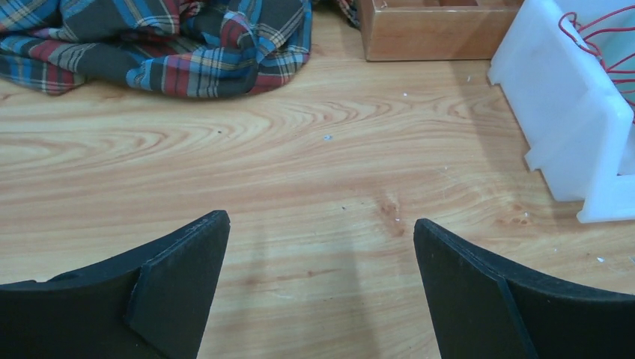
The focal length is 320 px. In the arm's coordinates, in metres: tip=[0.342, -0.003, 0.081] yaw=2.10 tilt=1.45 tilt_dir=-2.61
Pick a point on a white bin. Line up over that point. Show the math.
White bin: at (572, 110)
Going straight down, the gripper lands at: (323, 269)
Gap right in the image ≈ 0.153 m
Gap up in the image ≈ 0.083 m
Image right, in the arm's axes = (cos(yaw), sin(yaw)) = (cos(2.10), sin(2.10)) = (-0.505, 0.863)
Image up, in the arm's axes = (-sin(yaw), cos(yaw)) = (-0.863, -0.505)
Move = gap right × image right + gap up × image up = 0.153 × (-0.505, 0.863) + 0.083 × (-0.863, -0.505) = (-0.149, 0.090) m
Target = tip + move = (0.342, -0.003) + (-0.149, 0.090) = (0.193, 0.087) m
Length of the move = √((-0.149)² + 0.090²) = 0.174 m
Lined up before moving (within 0.02 m)? 0.174 ≥ 0.02, so no
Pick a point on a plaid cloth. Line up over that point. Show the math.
Plaid cloth: at (89, 39)
Going straight down, the gripper lands at: (323, 269)
Gap right in the image ≈ -0.197 m
Gap up in the image ≈ 0.173 m
Image right, in the arm's axes = (cos(yaw), sin(yaw)) = (cos(2.10), sin(2.10)) = (-0.505, 0.863)
Image up, in the arm's axes = (-sin(yaw), cos(yaw)) = (-0.863, -0.505)
Move = gap right × image right + gap up × image up = -0.197 × (-0.505, 0.863) + 0.173 × (-0.863, -0.505) = (-0.050, -0.257) m
Target = tip + move = (0.342, -0.003) + (-0.050, -0.257) = (0.292, -0.260) m
Length of the move = √((-0.050)² + (-0.257)²) = 0.262 m
Lined up before moving (within 0.02 m)? 0.262 ≥ 0.02, so no
